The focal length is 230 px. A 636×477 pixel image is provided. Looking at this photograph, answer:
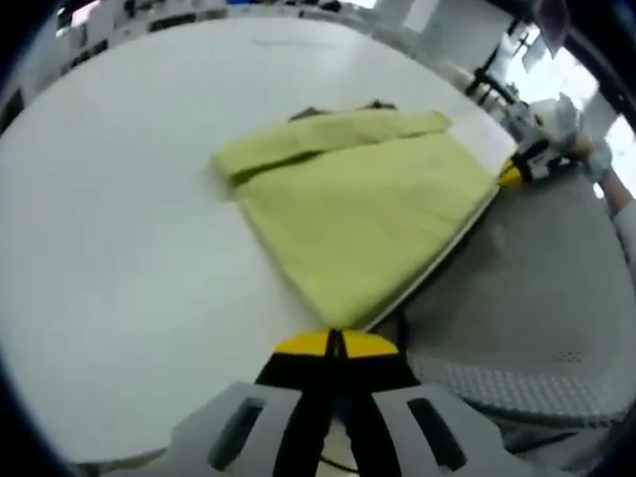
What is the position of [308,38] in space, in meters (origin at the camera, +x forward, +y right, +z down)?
(0.491, -0.043, -0.598)

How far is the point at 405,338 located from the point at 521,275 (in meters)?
0.209

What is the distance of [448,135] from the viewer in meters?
0.312

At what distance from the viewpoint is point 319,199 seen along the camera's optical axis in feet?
0.544

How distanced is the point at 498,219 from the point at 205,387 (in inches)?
14.74

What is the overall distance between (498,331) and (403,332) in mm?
119

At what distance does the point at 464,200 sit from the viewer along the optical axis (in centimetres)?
21.4

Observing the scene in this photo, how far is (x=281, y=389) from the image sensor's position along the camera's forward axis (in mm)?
64

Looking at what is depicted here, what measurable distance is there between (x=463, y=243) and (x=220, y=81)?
38.1cm

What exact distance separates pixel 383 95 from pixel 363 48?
17.01 inches

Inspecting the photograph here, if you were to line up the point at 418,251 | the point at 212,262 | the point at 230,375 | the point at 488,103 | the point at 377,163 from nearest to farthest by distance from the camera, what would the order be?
1. the point at 230,375
2. the point at 212,262
3. the point at 418,251
4. the point at 377,163
5. the point at 488,103

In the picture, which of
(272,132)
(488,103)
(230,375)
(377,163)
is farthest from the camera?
(488,103)

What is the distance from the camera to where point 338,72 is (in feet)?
1.144

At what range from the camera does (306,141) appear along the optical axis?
19.0 centimetres

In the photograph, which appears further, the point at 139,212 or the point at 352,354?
the point at 139,212

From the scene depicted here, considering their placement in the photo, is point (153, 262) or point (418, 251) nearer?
point (153, 262)

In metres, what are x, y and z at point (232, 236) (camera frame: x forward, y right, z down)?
(0.148, -0.058, -0.001)

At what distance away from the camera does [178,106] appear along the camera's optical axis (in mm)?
207

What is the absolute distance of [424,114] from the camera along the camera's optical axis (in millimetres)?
300

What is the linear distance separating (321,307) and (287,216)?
0.215 ft

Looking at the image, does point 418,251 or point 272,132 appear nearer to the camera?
point 418,251

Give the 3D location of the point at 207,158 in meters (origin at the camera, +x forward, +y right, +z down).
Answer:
(0.176, -0.098, -0.069)

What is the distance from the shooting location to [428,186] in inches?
8.17
